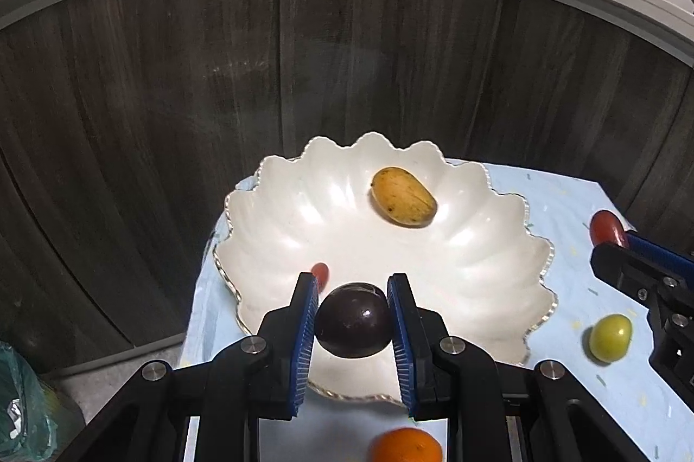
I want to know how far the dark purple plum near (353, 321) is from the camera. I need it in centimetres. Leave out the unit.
9.6
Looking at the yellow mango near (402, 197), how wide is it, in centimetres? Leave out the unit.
5.2
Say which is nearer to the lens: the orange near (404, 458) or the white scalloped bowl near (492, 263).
orange
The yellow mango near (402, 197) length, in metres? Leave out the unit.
0.076
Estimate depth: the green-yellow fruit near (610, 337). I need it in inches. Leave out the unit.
8.5
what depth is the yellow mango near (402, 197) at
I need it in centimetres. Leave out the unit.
33.3
